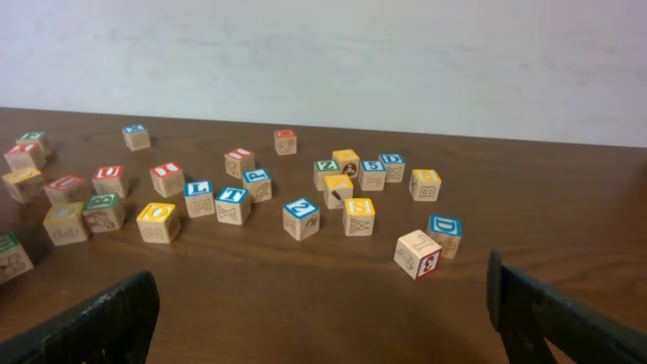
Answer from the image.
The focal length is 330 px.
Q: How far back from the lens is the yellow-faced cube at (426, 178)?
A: 40.8 cm, roughly.
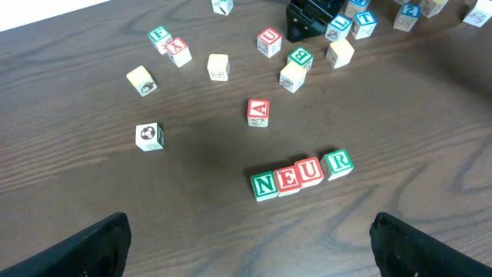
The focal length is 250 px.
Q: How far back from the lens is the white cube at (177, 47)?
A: 40.9 cm, roughly.
